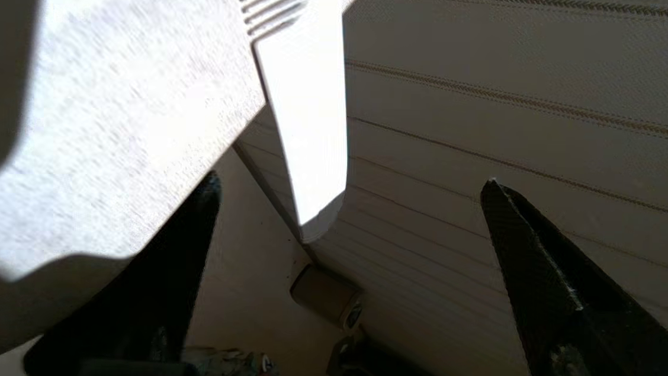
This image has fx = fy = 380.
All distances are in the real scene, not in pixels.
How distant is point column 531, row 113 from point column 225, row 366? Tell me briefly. 1.393 m or so.
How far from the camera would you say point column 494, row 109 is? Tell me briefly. Close to 0.480 m.
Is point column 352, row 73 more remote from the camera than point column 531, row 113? Yes.
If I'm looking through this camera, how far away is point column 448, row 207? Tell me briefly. Somewhere near 0.708 m.
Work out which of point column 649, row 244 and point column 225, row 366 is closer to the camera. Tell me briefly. Point column 649, row 244, by the look of it.
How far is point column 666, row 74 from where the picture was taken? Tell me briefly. Estimated at 0.349 m.
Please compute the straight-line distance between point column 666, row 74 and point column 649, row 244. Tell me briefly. Roughly 0.271 m in a straight line.
